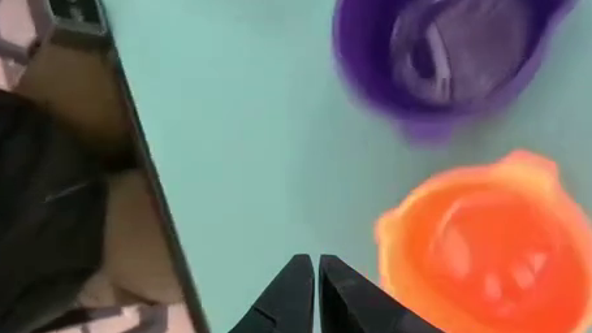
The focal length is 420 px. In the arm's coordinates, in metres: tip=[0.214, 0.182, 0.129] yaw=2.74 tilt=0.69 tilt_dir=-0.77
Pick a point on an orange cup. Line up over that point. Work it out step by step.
Orange cup: at (491, 251)
Going straight down, the gripper lands at: (456, 218)
Gap right in the image ≈ 0.016 m
Gap up in the image ≈ -0.015 m
Image right, in the arm's axes = (cos(yaw), sin(yaw)) = (cos(2.74), sin(2.74)) = (-0.920, 0.391)
Image up, in the arm's axes = (-sin(yaw), cos(yaw)) = (-0.391, -0.920)
Move = gap right × image right + gap up × image up = 0.016 × (-0.920, 0.391) + (-0.015) × (-0.391, -0.920) = (-0.009, 0.020) m
New position = tip + move = (0.214, 0.182) + (-0.009, 0.020) = (0.205, 0.202) m
Distance to move = √((-0.009)² + 0.020²) = 0.022 m
Lined up to begin with (within 0.02 m)? 0.022 ≥ 0.02, so no
